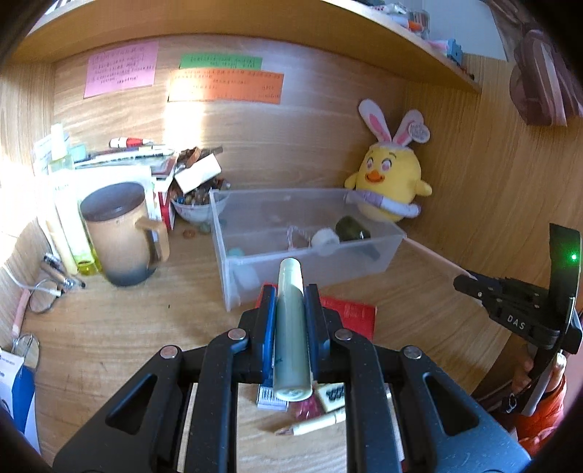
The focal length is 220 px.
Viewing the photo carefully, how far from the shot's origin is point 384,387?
0.05m

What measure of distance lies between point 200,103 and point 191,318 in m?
0.35

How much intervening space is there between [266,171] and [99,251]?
1.126ft

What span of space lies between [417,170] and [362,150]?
0.503 feet

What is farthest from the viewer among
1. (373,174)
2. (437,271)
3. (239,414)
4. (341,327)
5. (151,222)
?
(373,174)

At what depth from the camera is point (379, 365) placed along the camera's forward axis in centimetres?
6.0

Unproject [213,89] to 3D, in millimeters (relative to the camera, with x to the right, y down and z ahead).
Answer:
(-137, -257, 315)

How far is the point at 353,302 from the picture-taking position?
0.737ft

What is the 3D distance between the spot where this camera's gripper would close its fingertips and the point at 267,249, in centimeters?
21.6

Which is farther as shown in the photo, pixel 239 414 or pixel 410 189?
pixel 410 189

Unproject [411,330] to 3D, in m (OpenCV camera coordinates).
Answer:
(0.157, 0.124, 0.243)

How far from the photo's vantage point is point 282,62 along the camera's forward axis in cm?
32.4

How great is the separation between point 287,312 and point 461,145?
0.47 metres

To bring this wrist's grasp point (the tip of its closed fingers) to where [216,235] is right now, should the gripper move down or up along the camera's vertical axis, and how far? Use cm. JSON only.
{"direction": "up", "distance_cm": 3.4}

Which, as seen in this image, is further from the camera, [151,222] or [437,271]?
[437,271]

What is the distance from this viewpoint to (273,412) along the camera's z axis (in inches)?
5.94

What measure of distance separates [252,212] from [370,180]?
250 millimetres

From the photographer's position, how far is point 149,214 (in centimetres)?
27.7

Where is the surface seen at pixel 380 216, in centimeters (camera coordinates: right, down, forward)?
(14.4, -3.0, 34.3)

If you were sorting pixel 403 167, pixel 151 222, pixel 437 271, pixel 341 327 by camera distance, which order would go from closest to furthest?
pixel 341 327 < pixel 151 222 < pixel 437 271 < pixel 403 167

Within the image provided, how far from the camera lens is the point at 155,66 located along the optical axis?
0.24 meters

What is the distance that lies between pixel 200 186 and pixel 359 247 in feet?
0.89

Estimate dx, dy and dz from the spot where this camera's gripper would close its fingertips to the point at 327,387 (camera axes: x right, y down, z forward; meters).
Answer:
(0.032, 0.101, 0.034)

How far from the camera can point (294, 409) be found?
6.08 inches

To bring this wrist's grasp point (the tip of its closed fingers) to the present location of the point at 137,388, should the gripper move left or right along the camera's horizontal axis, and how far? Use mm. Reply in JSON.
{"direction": "left", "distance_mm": 50}

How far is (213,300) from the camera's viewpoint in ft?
0.82
